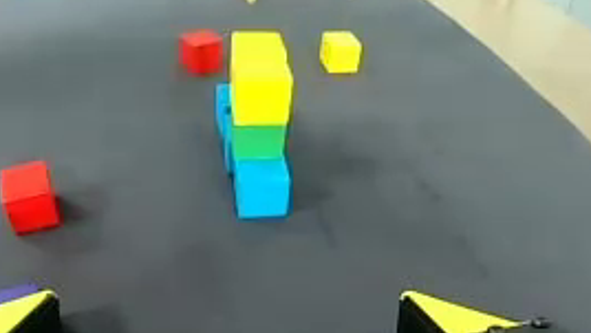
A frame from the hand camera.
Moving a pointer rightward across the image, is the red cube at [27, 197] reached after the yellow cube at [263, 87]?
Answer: no
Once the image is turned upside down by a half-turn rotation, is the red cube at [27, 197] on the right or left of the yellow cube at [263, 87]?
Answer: right
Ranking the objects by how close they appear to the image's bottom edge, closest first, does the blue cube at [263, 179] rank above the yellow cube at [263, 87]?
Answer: yes
